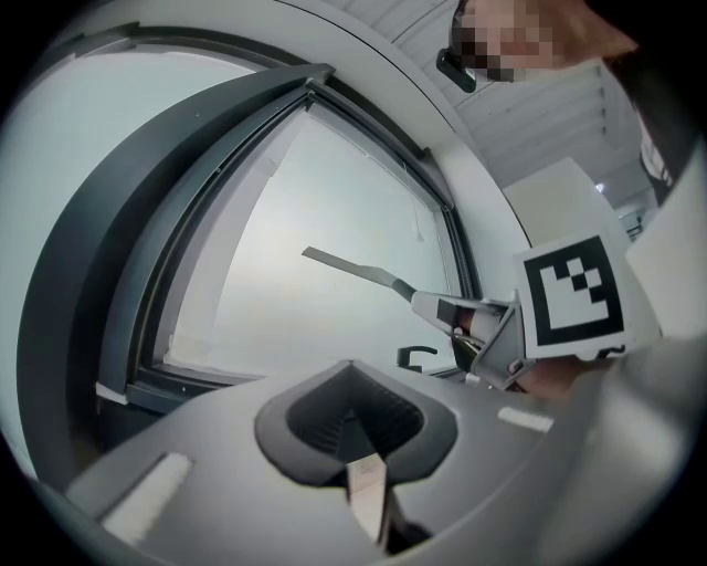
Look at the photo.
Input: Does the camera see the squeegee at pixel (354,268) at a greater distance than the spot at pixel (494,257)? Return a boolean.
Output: False
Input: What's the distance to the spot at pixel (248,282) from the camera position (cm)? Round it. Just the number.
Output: 21
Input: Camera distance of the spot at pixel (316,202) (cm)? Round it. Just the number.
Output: 32
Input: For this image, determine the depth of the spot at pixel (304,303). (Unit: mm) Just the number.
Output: 252
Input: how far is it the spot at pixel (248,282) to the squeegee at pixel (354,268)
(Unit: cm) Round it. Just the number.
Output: 19
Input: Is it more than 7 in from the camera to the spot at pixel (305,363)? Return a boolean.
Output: True
